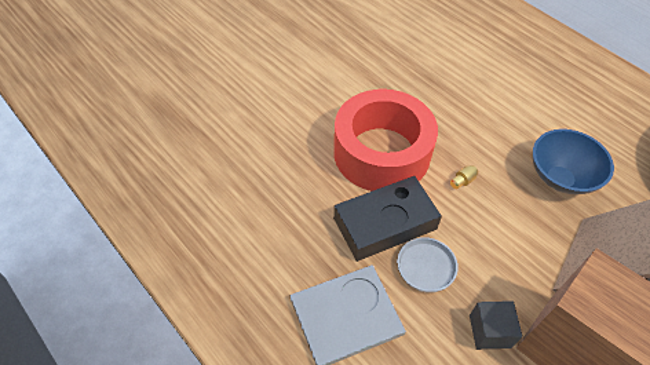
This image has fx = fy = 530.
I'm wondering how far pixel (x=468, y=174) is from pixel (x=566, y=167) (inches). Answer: 4.9in.
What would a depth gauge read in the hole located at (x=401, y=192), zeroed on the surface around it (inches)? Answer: 0.4in.
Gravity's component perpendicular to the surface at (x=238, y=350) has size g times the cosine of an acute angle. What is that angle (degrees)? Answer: 0 deg.
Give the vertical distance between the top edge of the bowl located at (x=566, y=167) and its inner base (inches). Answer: 1.3in.
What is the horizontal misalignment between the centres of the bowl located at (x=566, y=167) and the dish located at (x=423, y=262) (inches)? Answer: 8.0in.
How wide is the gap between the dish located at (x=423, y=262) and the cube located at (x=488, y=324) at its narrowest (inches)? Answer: 1.3in.
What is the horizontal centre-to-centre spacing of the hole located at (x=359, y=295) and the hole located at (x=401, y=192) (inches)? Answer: 4.7in.
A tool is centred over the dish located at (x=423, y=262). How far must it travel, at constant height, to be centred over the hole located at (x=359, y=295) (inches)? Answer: 3.1in.
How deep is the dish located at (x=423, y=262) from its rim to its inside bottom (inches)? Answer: 0.3in.
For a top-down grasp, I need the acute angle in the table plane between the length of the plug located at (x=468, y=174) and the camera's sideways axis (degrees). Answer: 39 deg.
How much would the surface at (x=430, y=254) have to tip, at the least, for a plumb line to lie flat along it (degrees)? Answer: 90 deg.
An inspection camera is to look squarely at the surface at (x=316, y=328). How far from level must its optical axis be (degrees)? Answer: 90 deg.
